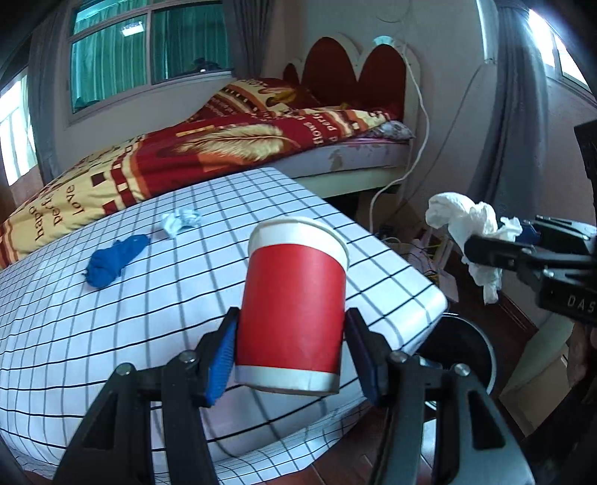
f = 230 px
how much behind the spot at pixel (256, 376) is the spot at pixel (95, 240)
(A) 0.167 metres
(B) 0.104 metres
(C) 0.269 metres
(C) 0.269 metres
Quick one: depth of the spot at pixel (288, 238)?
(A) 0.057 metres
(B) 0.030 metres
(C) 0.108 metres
(C) 0.108 metres
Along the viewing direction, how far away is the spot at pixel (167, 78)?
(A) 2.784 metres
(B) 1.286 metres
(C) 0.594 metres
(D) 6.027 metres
(B) 1.286 metres
